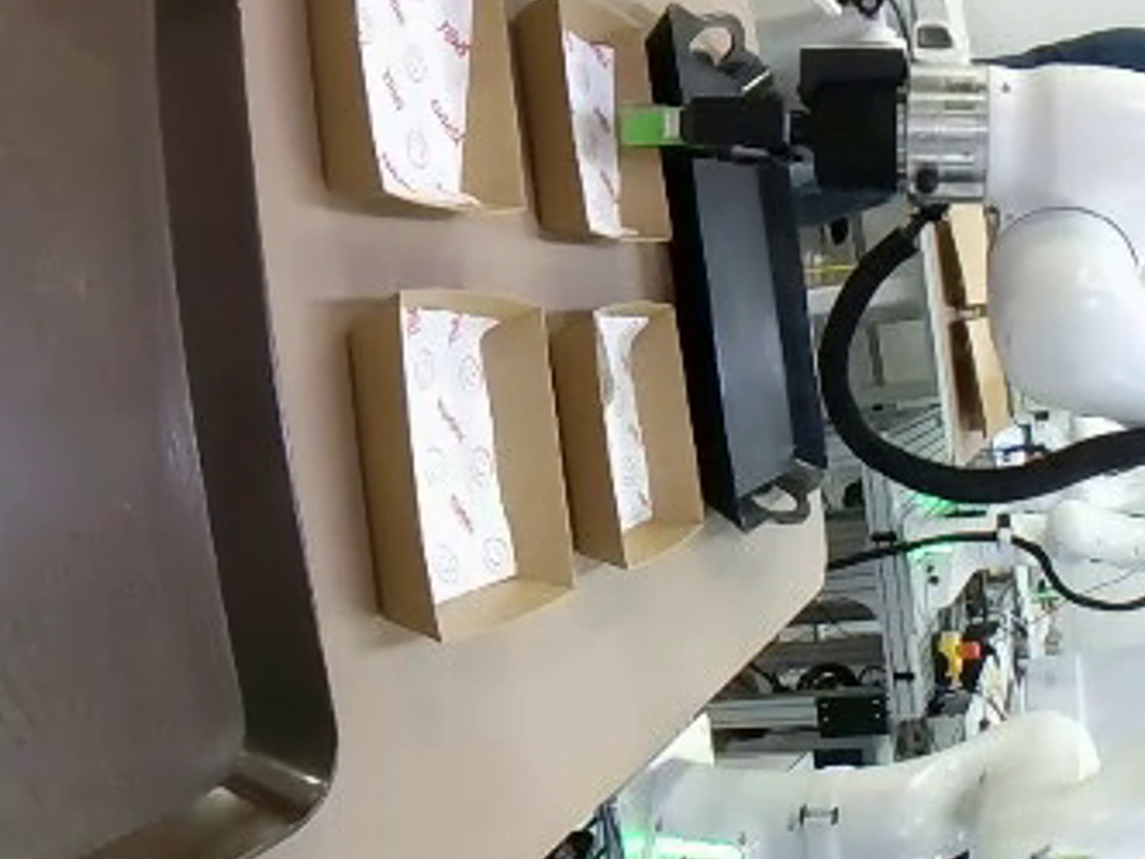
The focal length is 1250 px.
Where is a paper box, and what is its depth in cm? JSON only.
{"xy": [619, 491], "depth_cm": 74.3}
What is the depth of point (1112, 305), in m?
0.698
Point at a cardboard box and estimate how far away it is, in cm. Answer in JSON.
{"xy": [519, 388], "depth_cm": 62.8}
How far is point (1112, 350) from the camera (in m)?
0.698
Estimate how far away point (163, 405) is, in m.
0.383
